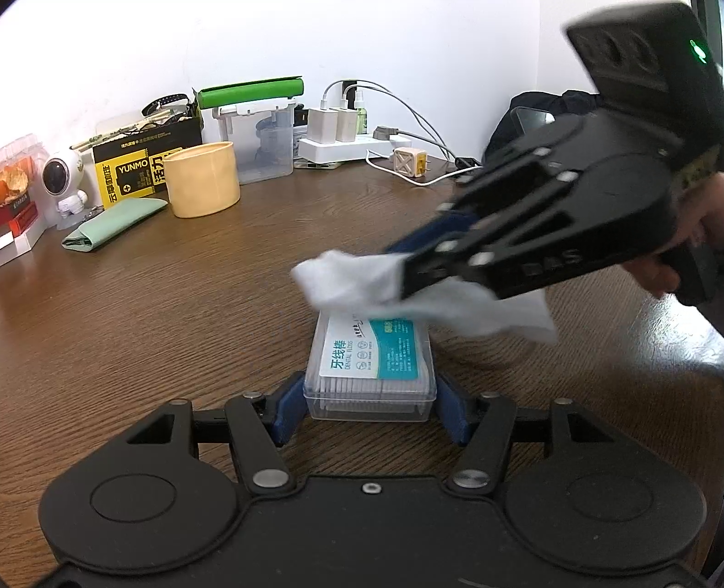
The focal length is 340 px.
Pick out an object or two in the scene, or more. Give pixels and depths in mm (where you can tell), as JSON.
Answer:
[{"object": "crumpled white tissue", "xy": [363, 283], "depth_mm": 163}, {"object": "clear rectangular plastic floss box", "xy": [370, 362]}, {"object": "brown wooden table", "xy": [157, 307], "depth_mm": 223}]

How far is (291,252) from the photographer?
0.288 m

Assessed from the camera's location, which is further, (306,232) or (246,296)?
(306,232)

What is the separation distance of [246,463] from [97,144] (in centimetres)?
57.5

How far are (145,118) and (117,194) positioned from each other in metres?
0.138

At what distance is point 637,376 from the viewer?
160 mm

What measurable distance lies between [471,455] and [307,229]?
287mm

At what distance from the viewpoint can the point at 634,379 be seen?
15.9 centimetres

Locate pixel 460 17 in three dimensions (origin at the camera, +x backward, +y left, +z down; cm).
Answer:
(-63.2, -24.5, -70.8)

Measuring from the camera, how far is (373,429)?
148mm

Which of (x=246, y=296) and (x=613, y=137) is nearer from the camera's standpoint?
(x=613, y=137)

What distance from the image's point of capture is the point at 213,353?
0.611 feet

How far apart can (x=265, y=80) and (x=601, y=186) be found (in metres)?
0.463

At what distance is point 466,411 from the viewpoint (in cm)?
9.6

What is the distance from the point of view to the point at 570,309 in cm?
21.9

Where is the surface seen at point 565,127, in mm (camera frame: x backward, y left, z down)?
(-147, -111, -92)

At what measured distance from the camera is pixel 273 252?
0.944ft

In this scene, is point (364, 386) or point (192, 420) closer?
point (192, 420)
